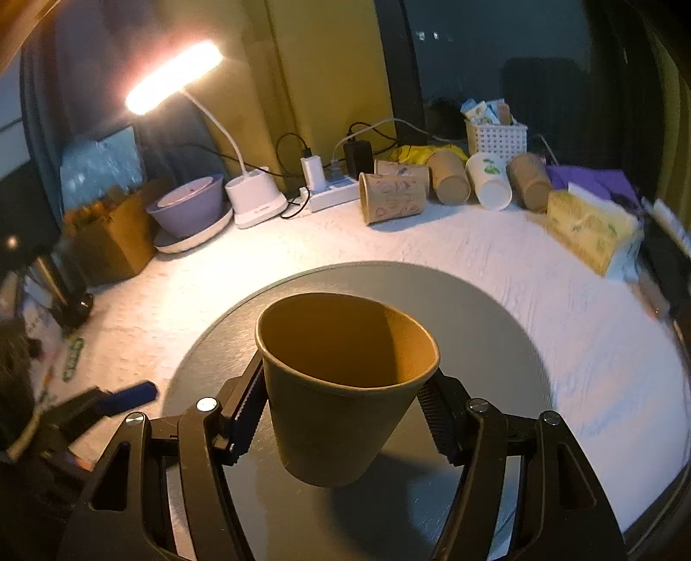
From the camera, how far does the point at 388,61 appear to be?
37.6 centimetres

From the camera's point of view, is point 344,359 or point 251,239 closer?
point 344,359

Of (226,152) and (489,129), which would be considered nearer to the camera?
(489,129)

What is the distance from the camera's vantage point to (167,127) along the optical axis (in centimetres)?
40.5

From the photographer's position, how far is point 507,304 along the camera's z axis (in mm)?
208

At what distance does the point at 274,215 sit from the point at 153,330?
279 millimetres

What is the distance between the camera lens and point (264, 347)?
80 millimetres

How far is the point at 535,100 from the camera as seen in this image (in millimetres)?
444

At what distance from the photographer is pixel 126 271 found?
38.4 cm

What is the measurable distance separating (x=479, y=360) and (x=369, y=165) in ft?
1.230

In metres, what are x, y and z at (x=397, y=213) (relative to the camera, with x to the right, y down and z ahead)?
(0.074, -0.093, 0.344)

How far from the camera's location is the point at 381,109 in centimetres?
42.9

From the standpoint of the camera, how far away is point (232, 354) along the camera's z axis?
0.717 feet

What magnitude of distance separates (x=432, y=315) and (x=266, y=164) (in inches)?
16.29

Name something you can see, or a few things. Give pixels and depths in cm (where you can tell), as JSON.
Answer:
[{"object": "tissue pack", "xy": [587, 233]}, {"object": "purple bowl", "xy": [190, 207], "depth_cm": 39.9}, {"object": "round grey mat", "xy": [497, 328], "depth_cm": 18.9}, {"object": "cardboard box", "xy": [108, 233]}, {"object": "power strip", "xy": [333, 194], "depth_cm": 42.6}, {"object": "white basket", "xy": [497, 138], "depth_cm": 33.6}]

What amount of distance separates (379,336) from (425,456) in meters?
0.086

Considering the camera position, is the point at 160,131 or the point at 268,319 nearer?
the point at 268,319

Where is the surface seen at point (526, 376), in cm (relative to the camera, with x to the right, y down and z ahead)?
(13.4, 6.8, 15.0)
